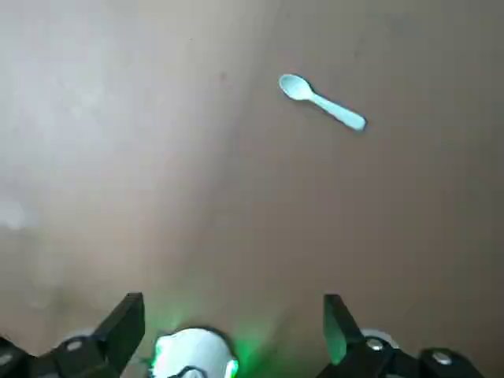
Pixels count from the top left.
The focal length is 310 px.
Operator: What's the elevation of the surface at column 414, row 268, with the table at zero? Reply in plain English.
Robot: It's 0.0 centimeters up.
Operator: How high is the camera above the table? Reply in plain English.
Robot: It's 52.8 centimeters up.
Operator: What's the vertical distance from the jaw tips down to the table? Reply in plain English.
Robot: The drop is 40.0 centimeters.
